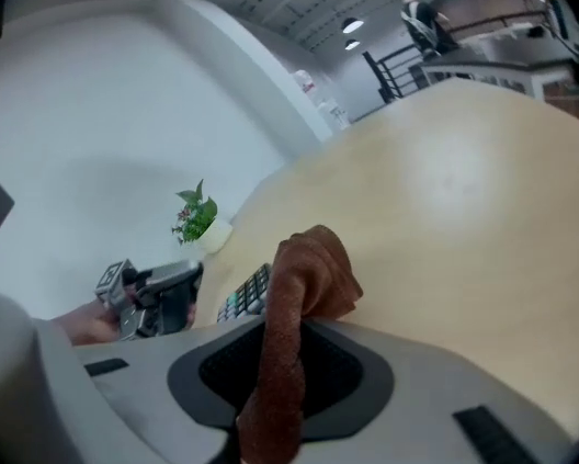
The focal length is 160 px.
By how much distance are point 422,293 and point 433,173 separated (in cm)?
15.6

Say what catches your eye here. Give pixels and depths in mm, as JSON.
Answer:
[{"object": "brown cloth", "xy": [291, 324], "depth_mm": 89}]

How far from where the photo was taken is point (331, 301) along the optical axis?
0.111 m

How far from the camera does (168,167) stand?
0.562 metres

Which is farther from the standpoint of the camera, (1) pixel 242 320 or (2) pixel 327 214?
(2) pixel 327 214

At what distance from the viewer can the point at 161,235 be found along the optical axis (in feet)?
1.651

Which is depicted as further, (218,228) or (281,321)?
(218,228)

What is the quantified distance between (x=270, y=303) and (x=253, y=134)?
116.4cm

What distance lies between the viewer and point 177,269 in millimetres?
224

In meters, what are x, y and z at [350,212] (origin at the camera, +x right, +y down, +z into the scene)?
(0.088, -0.028, 0.230)

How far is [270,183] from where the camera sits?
701 mm

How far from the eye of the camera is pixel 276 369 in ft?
0.256

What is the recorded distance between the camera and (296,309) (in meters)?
0.094

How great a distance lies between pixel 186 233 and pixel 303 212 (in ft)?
1.261

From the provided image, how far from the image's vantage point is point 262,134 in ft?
3.501

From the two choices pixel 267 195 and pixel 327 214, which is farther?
pixel 267 195

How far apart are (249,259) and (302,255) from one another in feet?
0.835

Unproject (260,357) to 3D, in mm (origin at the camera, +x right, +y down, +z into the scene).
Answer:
(-17, 76, 86)
